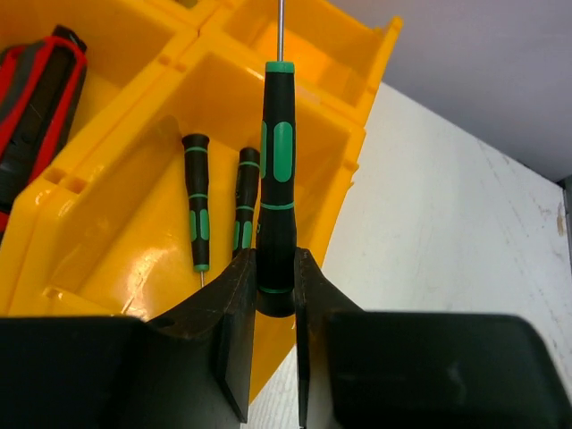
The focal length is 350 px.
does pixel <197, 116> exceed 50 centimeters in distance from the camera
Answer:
No
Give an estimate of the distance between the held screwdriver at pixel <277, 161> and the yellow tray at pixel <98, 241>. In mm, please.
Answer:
About 121 millimeters
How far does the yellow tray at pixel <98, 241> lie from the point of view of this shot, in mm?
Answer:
About 187 millimeters
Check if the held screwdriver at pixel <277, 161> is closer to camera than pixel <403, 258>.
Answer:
Yes
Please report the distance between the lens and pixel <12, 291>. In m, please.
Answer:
About 0.150 meters
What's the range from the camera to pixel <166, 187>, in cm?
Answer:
About 23.9 centimeters
